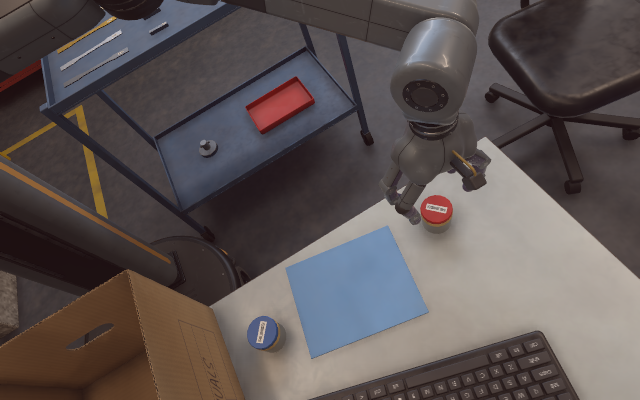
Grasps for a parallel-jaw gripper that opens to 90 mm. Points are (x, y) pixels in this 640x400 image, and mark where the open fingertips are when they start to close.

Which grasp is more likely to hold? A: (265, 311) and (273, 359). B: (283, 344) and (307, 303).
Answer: A

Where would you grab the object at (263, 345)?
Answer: [[258, 356], [278, 315]]

